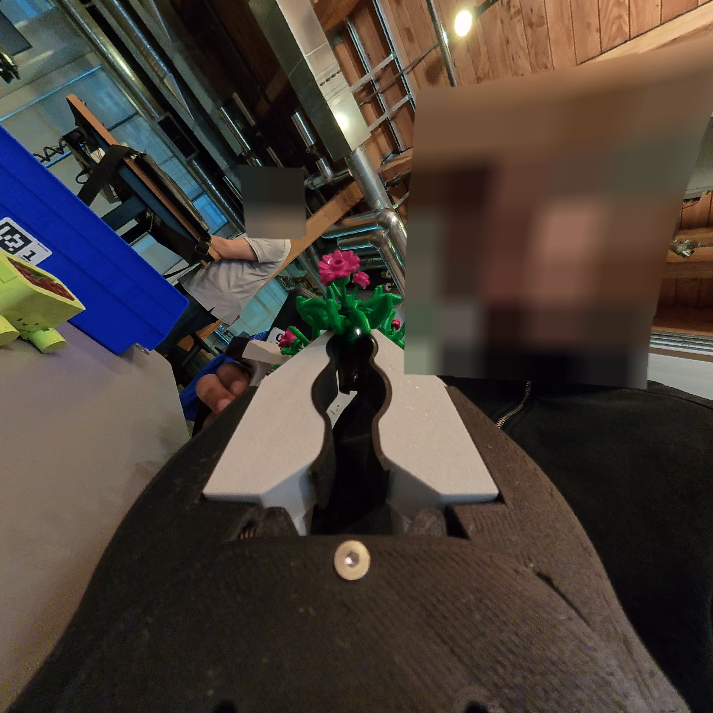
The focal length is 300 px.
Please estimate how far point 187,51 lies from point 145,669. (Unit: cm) My estimate is 537.1 cm.
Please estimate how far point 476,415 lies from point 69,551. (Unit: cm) My estimate is 15.6 cm.
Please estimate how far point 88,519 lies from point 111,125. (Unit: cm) My estimate is 709.4 cm.
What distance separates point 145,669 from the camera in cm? 3.9 cm.
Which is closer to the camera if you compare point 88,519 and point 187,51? That's point 88,519.
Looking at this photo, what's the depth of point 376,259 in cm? Depth: 358.6 cm.
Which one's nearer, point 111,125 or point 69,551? Point 69,551.
